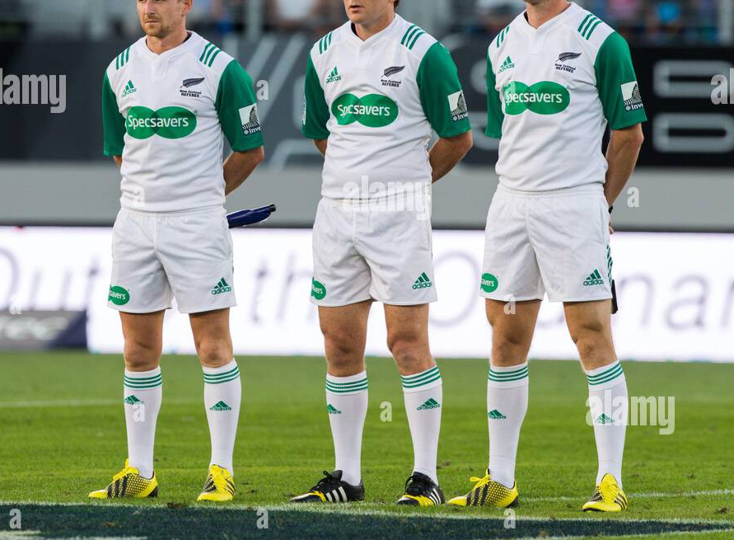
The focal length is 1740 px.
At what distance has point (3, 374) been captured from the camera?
1416cm

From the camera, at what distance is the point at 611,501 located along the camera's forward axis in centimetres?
749

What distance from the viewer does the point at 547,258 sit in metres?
7.39

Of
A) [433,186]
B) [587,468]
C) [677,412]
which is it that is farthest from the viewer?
[433,186]

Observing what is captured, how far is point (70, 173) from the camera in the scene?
17035mm

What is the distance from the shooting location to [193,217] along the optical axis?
7.78 metres

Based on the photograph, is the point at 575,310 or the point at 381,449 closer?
the point at 575,310

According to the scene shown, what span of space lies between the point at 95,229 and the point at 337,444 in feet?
28.3

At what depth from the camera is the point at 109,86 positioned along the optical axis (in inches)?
316

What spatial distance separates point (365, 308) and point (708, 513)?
5.74 feet

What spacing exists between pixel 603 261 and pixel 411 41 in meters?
1.29

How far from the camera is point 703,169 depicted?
16.4m

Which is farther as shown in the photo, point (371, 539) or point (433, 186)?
point (433, 186)

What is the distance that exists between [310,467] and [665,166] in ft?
26.9

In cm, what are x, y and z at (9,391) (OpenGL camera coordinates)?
(-264, -89, -1293)

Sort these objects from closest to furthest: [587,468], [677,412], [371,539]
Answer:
[371,539]
[587,468]
[677,412]

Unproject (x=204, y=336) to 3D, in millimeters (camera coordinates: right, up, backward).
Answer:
(-733, -301, -7883)

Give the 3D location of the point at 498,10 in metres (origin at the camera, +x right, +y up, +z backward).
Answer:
(1.28, 2.53, -16.91)

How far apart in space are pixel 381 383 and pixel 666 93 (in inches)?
179

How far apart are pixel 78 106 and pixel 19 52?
31.7 inches

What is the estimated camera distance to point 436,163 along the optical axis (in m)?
7.85

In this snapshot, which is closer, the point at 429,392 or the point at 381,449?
the point at 429,392

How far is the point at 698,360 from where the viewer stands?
1531 centimetres
